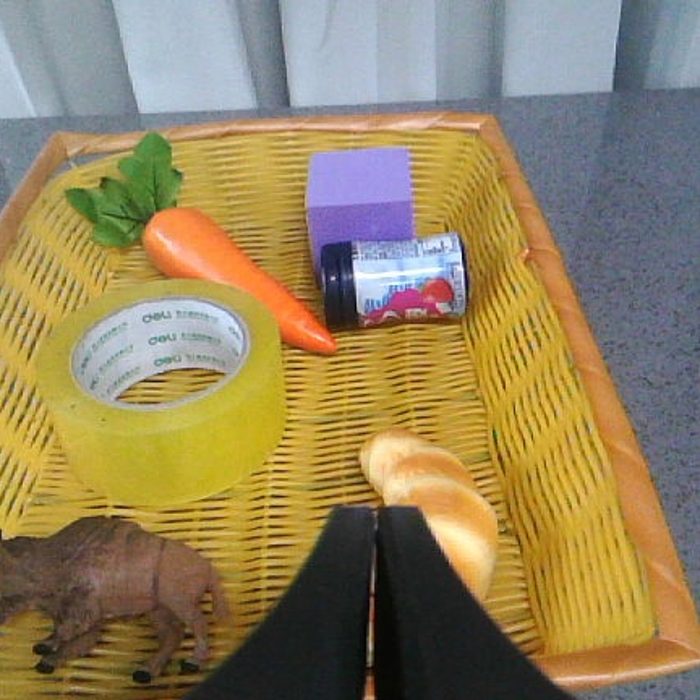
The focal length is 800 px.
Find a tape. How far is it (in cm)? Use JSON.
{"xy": [190, 446], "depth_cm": 34.2}
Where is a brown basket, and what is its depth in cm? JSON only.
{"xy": [511, 389], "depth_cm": 38.1}
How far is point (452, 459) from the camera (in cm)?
33.2
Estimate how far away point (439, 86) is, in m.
0.68
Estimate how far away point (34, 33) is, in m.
0.64
